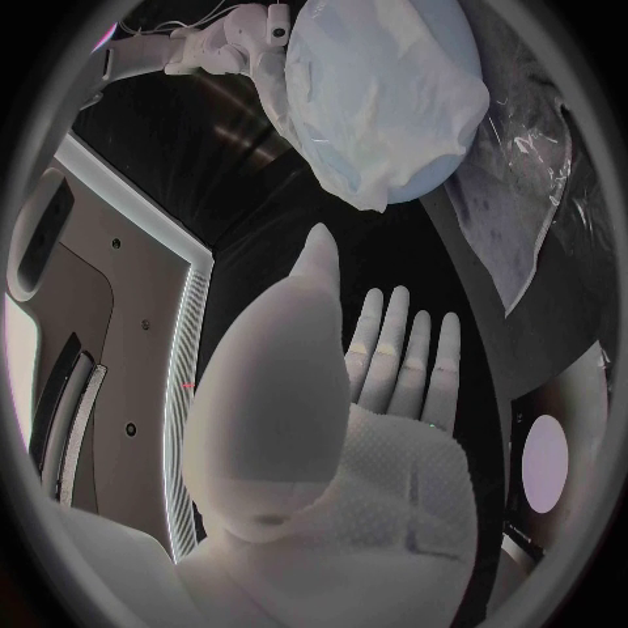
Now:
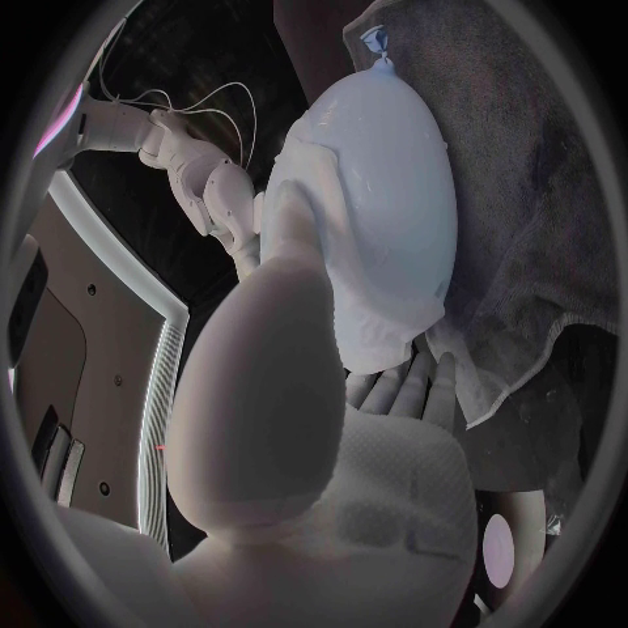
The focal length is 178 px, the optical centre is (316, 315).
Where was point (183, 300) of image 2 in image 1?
[207, 246]
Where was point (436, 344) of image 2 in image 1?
[470, 226]
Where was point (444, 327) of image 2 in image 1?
[477, 199]
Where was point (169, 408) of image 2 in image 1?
[195, 353]
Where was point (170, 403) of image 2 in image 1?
[197, 348]
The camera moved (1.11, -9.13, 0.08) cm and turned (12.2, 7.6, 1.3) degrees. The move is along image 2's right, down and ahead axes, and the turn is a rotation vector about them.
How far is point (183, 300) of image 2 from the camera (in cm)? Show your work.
Same point in image 1: (207, 246)
Lens distortion: too large to triangulate
Depth ≈ 152.6 cm
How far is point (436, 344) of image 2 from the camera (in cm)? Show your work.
Same point in image 1: (470, 226)
Lens distortion: too large to triangulate
Depth ≈ 21.3 cm
